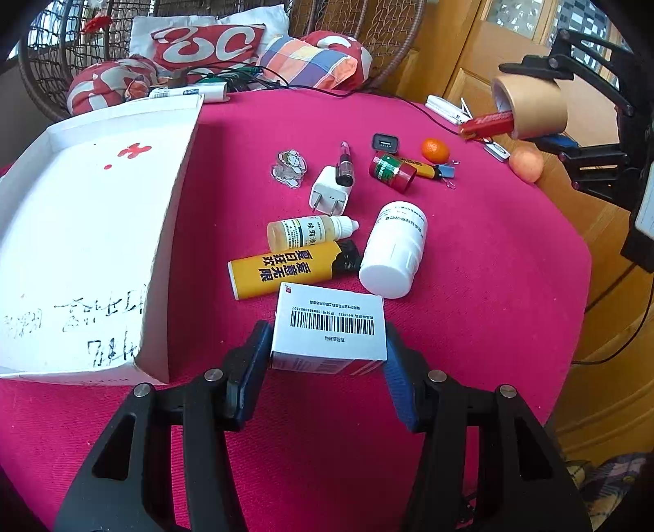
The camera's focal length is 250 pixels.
Query: Distance from the surface at (412,156) to the surface at (242,87), in inches?
Result: 16.9 in.
Query: What's the depth of the surface at (128,165) in this frame, in inches?
Result: 6.8 in.
Query: Between the surface at (242,87) and the surface at (169,318), which is at greater depth?
Result: The surface at (242,87).
Query: Guess how far the surface at (435,278) is from the lens. Report lengths in inches.
Result: 6.8 in.
Query: In this picture, how far from the camera is the surface at (510,191), in inches?
Result: 13.1 in.
